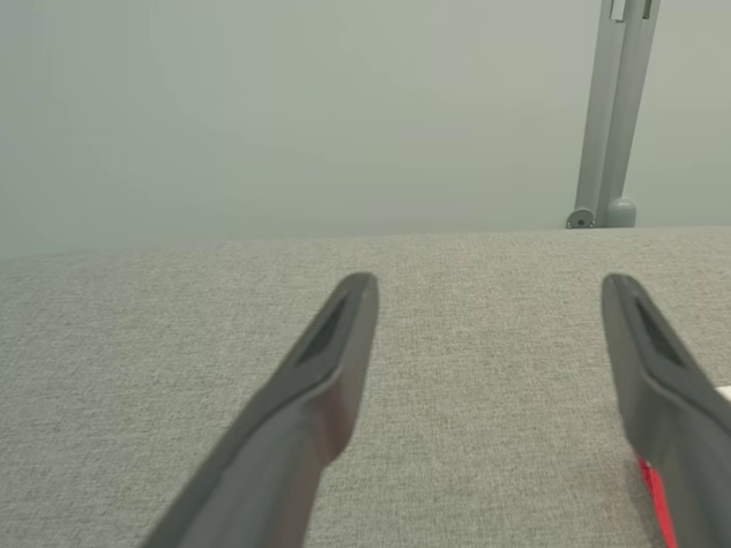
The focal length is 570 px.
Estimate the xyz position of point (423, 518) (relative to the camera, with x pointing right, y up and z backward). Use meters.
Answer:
(0.021, -0.088, -0.203)

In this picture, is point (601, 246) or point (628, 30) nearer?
point (601, 246)

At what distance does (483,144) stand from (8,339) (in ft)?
1.603

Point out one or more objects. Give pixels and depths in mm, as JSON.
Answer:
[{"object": "pale wall", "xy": [79, 37], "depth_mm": 615}]

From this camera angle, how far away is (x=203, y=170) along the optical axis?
2.245 ft

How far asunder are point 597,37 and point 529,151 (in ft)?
0.478

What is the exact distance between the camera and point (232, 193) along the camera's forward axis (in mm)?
698

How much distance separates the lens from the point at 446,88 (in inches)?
24.15

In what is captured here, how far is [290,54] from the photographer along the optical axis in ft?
1.995

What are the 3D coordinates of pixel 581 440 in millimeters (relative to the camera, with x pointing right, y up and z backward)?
(89, -69, -222)

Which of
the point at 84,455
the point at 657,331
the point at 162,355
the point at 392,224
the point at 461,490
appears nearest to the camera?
the point at 657,331

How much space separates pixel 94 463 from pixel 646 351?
9.10 inches

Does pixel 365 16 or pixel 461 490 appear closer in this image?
pixel 461 490

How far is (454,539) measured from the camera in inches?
7.70

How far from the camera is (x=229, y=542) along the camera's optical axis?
0.211 feet

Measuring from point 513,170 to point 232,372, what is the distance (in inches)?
18.86

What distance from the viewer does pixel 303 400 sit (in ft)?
0.260

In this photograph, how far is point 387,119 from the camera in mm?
637
